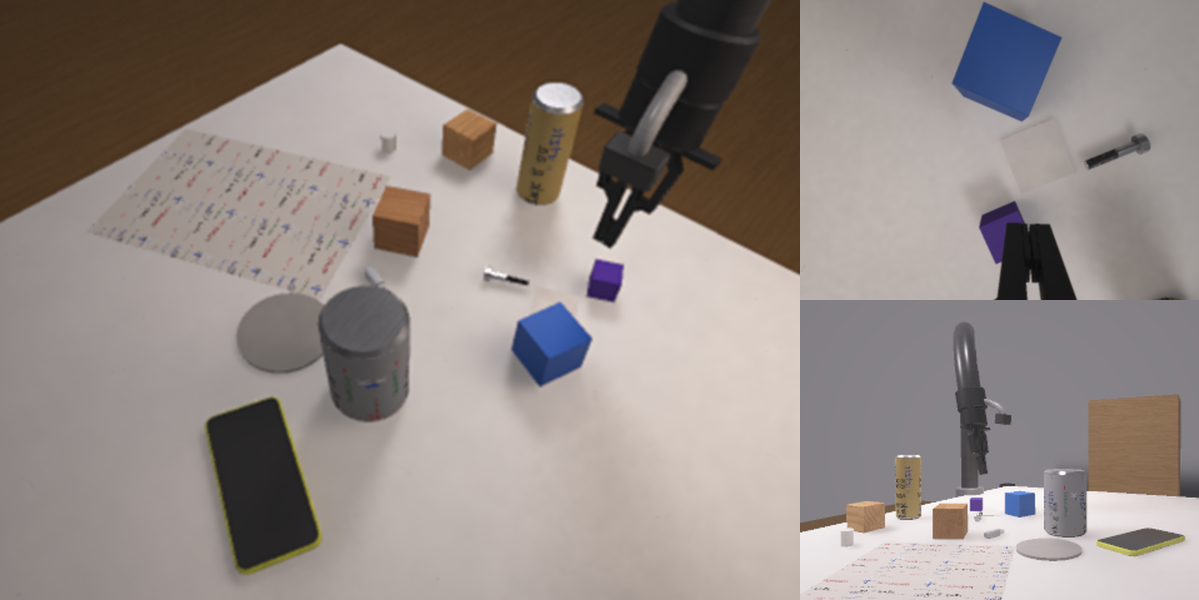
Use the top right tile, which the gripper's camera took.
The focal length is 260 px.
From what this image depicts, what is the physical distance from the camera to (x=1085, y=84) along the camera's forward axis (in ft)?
0.646

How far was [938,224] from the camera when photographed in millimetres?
202

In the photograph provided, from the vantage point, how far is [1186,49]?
0.196 meters

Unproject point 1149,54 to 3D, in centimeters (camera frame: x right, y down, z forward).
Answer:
(11.4, -7.2, 19.6)

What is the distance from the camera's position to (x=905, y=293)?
20.5 centimetres

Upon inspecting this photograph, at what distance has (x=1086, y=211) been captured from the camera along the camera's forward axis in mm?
201

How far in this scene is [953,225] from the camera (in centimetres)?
20.2

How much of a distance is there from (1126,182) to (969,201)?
126 mm

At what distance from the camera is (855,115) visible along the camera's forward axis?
19.9 cm

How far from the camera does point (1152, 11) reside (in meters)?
0.195

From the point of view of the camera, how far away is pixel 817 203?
0.662 feet

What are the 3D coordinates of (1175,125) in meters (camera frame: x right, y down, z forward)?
(0.138, -0.018, 0.198)

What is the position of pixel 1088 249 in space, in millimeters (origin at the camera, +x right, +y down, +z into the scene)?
(73, 82, 203)
